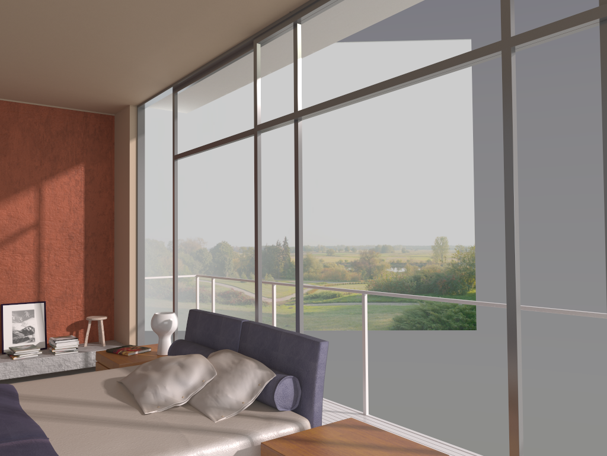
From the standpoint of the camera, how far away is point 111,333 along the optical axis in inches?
263

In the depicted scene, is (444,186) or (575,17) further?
(444,186)

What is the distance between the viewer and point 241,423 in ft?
8.67

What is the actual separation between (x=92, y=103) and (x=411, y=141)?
18450 millimetres

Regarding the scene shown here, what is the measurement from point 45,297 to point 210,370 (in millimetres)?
4037

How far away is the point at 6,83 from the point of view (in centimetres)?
545

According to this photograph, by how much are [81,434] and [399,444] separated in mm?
1503

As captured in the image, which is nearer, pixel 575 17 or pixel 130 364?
pixel 575 17

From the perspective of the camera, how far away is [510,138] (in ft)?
7.98

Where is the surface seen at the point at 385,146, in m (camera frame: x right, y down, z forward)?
(3.58, -3.58, 23.09)

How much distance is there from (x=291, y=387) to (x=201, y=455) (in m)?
0.67

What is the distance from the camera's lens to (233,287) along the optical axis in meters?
23.2

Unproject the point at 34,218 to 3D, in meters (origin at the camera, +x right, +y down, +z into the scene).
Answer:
(-3.17, -0.12, 6.18)

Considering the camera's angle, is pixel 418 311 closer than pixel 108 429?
No

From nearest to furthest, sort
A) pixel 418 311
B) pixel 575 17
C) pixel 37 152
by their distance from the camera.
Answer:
1. pixel 575 17
2. pixel 37 152
3. pixel 418 311

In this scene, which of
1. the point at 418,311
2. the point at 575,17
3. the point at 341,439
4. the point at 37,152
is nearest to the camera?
the point at 575,17

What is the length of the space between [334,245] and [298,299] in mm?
19329

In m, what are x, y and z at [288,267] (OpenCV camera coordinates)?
(-0.64, 1.73, 23.13)

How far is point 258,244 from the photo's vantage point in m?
4.17

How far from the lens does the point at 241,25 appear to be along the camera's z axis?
406cm

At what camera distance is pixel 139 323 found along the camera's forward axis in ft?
20.6

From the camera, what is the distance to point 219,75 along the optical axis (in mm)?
5266

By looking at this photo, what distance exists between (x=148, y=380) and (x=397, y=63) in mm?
22246
